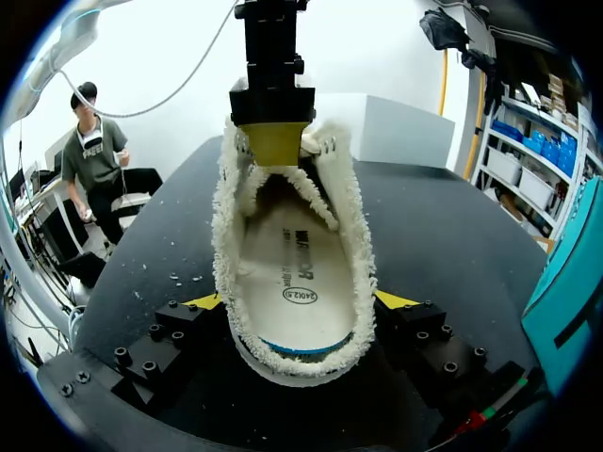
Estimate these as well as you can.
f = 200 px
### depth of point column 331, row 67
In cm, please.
122.8 cm

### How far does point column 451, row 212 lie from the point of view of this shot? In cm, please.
23.8 cm

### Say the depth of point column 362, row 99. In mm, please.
326 mm

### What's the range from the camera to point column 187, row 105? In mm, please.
1169 mm

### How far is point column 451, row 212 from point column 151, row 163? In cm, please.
199.6 cm

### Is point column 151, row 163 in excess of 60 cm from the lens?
yes

